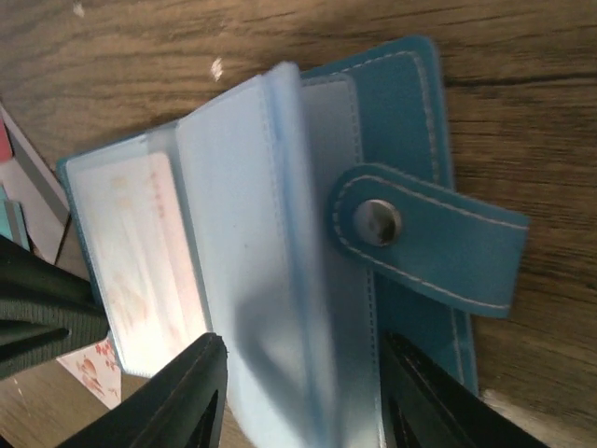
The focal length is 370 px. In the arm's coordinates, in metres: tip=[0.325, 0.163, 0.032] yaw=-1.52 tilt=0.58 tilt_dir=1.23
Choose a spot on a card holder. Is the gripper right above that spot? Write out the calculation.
Card holder: pixel (276, 163)
Where the gripper would land: (302, 355)
Gap right in the picture ≈ -0.002 m
Gap up in the picture ≈ 0.050 m
Picture right, in the arm's axes = (cos(yaw), sin(yaw)) = (cos(-1.52), sin(-1.52)) = (0.051, -0.999)
Picture up, in the arm's axes = (-sin(yaw), cos(yaw)) = (0.999, 0.051)
Move = gap right · picture right + gap up · picture up = -0.002 · (0.051, -0.999) + 0.050 · (0.999, 0.051) = (0.050, 0.005) m
New position = tip + move = (0.325, 0.163) + (0.050, 0.005) = (0.375, 0.168) m
Length of the move = √(0.050² + 0.005²) = 0.050 m
Lined up (within 0.02 m)? 0.050 ≥ 0.02, so no
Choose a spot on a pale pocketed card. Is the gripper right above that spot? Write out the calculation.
Pale pocketed card: pixel (129, 212)
Where the gripper would land: (302, 355)
Gap right in the picture ≈ -0.076 m
Gap up in the picture ≈ 0.030 m
Picture right, in the arm's axes = (cos(yaw), sin(yaw)) = (cos(-1.52), sin(-1.52)) = (0.051, -0.999)
Picture up, in the arm's axes = (-sin(yaw), cos(yaw)) = (0.999, 0.051)
Move = gap right · picture right + gap up · picture up = -0.076 · (0.051, -0.999) + 0.030 · (0.999, 0.051) = (0.026, 0.077) m
New position = tip + move = (0.325, 0.163) + (0.026, 0.077) = (0.351, 0.240) m
Length of the move = √(0.026² + 0.077²) = 0.081 m
Lined up (within 0.02 m)? 0.081 ≥ 0.02, so no
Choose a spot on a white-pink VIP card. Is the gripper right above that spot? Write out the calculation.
White-pink VIP card: pixel (91, 364)
Where the gripper would land: (302, 355)
Gap right in the picture ≈ -0.155 m
Gap up in the picture ≈ -0.071 m
Picture right, in the arm's axes = (cos(yaw), sin(yaw)) = (cos(-1.52), sin(-1.52)) = (0.051, -0.999)
Picture up, in the arm's axes = (-sin(yaw), cos(yaw)) = (0.999, 0.051)
Move = gap right · picture right + gap up · picture up = -0.155 · (0.051, -0.999) + (-0.071) · (0.999, 0.051) = (-0.079, 0.151) m
New position = tip + move = (0.325, 0.163) + (-0.079, 0.151) = (0.246, 0.314) m
Length of the move = √((-0.079)² + 0.151²) = 0.170 m
Lined up (within 0.02 m)? 0.170 ≥ 0.02, so no
